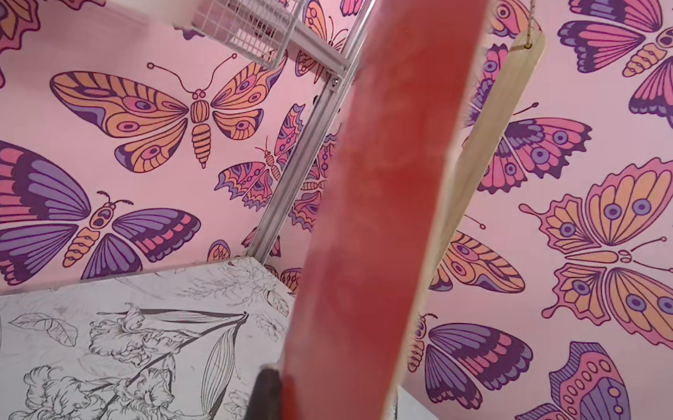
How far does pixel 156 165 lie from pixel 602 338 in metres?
0.662

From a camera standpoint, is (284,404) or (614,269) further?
(614,269)

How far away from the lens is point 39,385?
1.127 ft

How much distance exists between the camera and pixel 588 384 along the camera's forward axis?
0.641 meters

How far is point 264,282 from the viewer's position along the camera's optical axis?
29.38 inches

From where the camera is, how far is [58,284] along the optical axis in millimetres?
484

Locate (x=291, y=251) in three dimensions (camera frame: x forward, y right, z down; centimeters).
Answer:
(84.6, -10.2, 7.8)

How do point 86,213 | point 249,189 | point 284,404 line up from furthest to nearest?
point 249,189, point 86,213, point 284,404

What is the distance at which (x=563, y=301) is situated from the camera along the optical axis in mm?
651

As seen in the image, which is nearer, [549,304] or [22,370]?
[22,370]

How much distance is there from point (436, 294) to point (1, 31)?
2.232 feet

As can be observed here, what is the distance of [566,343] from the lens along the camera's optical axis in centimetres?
65.0

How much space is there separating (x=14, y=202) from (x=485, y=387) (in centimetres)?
69.9

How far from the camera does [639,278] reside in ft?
2.022

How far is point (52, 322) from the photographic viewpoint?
1.332 feet

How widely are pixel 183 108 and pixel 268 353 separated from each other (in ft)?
1.117

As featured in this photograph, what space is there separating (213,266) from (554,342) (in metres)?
0.541

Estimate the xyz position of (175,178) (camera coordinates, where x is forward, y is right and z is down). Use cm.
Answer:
(56.9, -24.2, -4.5)

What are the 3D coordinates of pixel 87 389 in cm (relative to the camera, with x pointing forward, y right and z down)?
(36.9, -23.8, 15.9)

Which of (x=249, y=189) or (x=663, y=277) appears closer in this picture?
(x=663, y=277)

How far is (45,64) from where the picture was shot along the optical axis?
0.348 metres

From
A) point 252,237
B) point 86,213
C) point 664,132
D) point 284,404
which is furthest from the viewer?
point 252,237

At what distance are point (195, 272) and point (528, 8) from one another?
0.674 metres
